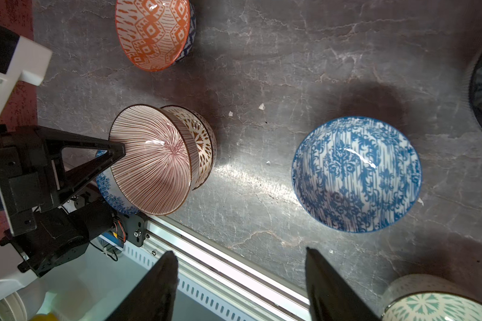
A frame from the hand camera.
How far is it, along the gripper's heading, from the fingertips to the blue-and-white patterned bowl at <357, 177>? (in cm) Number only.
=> 14.6
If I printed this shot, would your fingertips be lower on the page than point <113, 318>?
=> no
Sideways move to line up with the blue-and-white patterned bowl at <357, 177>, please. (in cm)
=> right 14.5
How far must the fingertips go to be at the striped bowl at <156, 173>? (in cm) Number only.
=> 20.1
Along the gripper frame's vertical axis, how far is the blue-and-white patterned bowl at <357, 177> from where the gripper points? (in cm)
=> down 5.5
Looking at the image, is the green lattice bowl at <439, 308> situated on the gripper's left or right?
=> right
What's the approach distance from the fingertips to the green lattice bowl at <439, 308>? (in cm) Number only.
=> 8.0
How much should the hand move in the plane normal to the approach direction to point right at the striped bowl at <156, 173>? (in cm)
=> left 10.8 / down 6.0
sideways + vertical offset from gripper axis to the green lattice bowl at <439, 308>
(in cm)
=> right 24.7 / down 19.0
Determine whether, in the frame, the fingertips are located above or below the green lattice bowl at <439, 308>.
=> above
